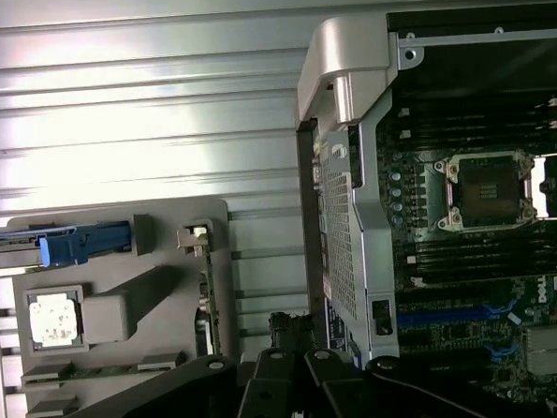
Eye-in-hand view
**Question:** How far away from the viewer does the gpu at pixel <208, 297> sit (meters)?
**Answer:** It's about 0.296 meters away.

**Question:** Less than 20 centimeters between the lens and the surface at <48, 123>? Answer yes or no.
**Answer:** no

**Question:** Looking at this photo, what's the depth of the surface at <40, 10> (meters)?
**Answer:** Depth: 0.364 meters.

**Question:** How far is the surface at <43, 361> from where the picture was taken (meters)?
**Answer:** Looks like 0.354 meters.

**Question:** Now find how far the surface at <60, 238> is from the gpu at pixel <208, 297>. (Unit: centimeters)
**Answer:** Somewhere around 12.3 centimeters.

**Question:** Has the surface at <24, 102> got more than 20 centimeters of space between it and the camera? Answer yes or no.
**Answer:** yes

